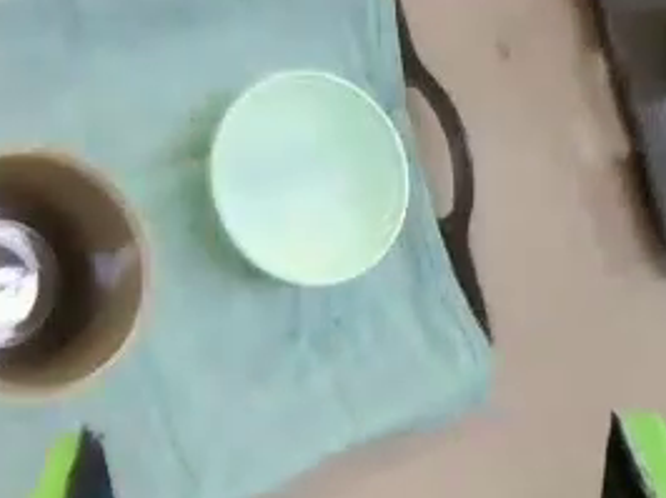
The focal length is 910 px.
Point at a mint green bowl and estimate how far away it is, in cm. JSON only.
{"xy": [309, 161], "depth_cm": 47.8}
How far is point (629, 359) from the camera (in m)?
0.651
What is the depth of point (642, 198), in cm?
68.0
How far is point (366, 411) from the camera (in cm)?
51.1
